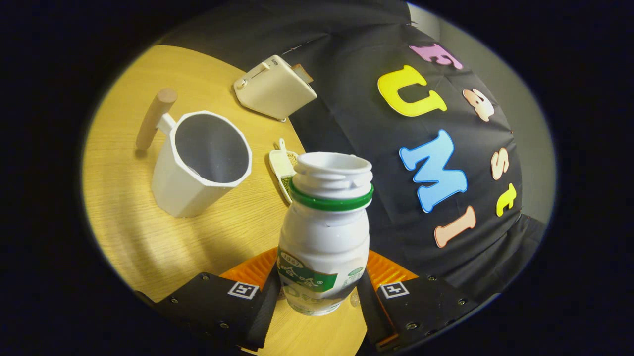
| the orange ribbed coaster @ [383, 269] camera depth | 9.5 cm |
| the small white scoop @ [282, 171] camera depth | 38.4 cm |
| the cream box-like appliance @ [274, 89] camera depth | 39.6 cm |
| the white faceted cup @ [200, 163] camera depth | 16.5 cm |
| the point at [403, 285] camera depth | 6.7 cm |
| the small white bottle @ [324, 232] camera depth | 7.7 cm |
